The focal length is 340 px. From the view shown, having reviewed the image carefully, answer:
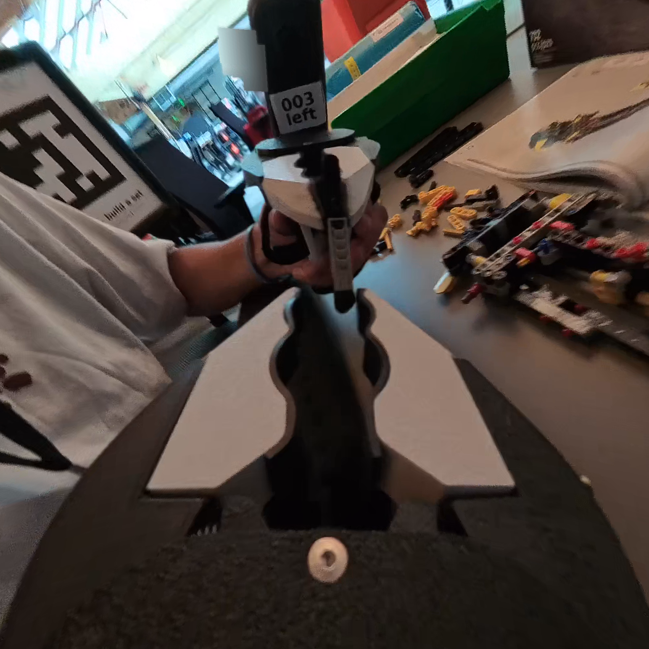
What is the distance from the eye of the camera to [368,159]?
196mm

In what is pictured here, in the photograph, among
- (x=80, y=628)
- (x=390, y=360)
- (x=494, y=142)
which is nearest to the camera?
(x=80, y=628)

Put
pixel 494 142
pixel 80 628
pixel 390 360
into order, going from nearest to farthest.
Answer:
pixel 80 628 < pixel 390 360 < pixel 494 142

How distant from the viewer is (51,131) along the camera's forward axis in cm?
56.0

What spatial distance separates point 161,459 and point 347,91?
2.436 ft

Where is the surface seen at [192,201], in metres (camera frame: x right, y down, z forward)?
(-0.505, -0.473, 1.329)

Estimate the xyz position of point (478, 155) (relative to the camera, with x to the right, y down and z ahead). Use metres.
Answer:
(0.182, -0.198, 0.392)

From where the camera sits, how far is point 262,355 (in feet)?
0.317

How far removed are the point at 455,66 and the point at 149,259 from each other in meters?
0.493

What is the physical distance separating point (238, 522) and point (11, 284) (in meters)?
0.337

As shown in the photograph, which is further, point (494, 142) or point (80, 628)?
point (494, 142)

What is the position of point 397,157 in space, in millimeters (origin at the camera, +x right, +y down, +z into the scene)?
(119, -267, 540)

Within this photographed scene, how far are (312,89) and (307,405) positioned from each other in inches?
8.89

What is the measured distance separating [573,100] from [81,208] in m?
0.708

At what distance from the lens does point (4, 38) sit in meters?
4.134

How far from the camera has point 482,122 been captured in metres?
0.455

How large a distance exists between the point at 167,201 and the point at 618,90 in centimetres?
70.0

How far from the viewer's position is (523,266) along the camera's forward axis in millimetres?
218

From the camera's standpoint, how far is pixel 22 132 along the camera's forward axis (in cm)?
53.4

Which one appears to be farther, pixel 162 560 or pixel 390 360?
pixel 390 360

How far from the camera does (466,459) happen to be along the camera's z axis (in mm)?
67

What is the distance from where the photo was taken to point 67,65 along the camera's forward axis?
4.898 meters

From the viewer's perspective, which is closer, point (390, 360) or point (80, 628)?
point (80, 628)
